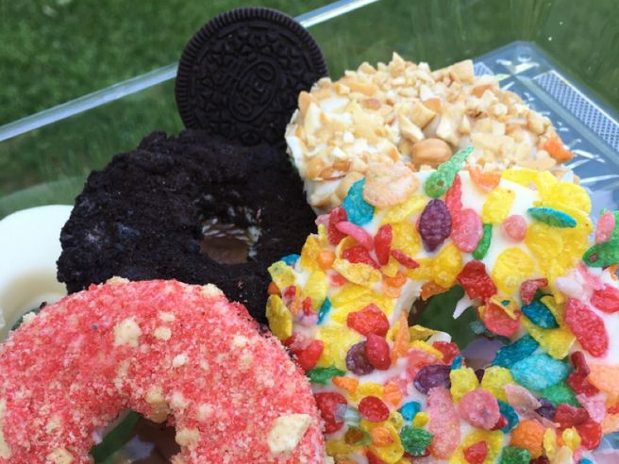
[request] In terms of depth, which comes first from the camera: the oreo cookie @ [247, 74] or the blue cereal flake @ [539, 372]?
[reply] blue cereal flake
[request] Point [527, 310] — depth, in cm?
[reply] 35.1
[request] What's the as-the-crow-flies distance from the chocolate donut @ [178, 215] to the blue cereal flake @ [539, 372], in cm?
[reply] 10.2
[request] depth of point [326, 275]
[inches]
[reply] 14.0
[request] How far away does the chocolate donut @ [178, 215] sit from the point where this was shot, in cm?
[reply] 37.1
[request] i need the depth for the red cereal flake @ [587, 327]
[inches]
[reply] 13.5
